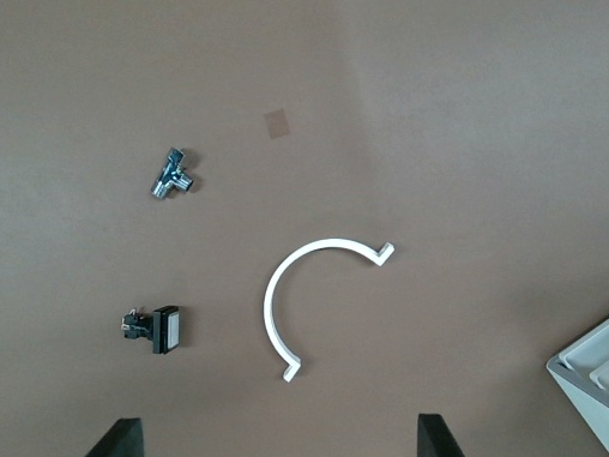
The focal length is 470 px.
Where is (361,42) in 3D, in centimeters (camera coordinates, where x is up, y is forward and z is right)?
(21.1, 53.5, 6.5)

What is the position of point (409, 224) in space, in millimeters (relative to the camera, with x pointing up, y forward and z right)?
(4, 542, 123)

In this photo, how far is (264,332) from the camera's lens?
547 mm

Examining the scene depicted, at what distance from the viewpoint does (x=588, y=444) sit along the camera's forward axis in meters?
0.549

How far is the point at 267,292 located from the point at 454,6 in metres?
0.388

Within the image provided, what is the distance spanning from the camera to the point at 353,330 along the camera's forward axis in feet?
1.793

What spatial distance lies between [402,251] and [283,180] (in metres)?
0.161

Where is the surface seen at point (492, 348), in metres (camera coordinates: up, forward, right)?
(-0.144, 0.547, 0.226)

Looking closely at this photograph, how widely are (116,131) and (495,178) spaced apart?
44.1 centimetres

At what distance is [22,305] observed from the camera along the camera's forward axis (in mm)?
548

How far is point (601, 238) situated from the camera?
21.30 inches

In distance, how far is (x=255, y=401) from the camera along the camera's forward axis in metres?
0.550

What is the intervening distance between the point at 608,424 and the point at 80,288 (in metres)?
0.595

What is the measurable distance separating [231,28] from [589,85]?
0.415 metres

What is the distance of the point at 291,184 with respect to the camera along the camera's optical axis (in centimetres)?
54.1

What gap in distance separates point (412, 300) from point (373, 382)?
109 mm

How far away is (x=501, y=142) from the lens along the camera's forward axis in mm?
538

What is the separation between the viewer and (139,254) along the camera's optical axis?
1.788ft
